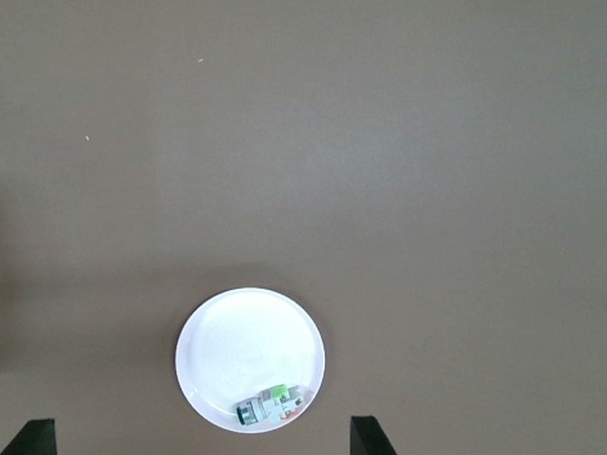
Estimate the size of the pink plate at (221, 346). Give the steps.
Actual size ≈ 18.6 cm
Edges: (175, 360), (325, 360)
Apparent size = 325 - 175 = 150 px
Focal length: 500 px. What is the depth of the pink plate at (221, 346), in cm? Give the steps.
Distance = focal length * actual size / apparent size = 500 * 18.6 / 150 = 62.0 cm
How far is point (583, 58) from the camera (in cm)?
59.4
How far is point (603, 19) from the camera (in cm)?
58.9
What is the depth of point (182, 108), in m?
0.60
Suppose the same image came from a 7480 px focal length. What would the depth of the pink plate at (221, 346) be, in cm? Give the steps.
Distance = focal length * actual size / apparent size = 7480 * 18.6 / 150 = 927.5 cm
